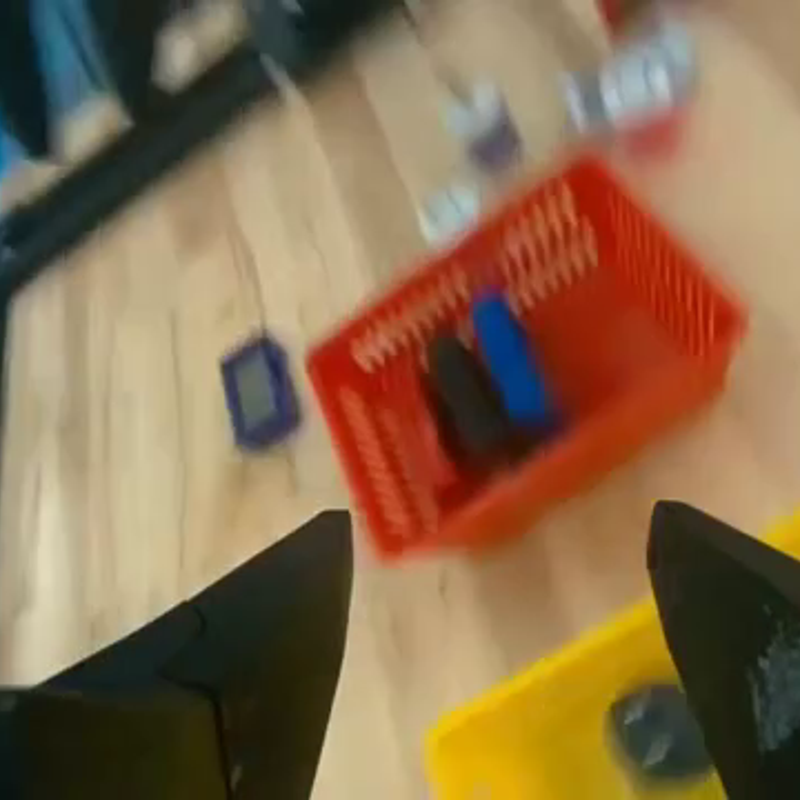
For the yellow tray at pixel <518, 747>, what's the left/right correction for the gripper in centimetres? It comes to 1.7 centimeters to the right.
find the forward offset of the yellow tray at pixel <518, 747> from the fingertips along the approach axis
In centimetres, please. About 10.1 centimeters, forward only.
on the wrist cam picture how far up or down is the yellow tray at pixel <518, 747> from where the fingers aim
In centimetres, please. Estimate: 14.5 centimeters down.
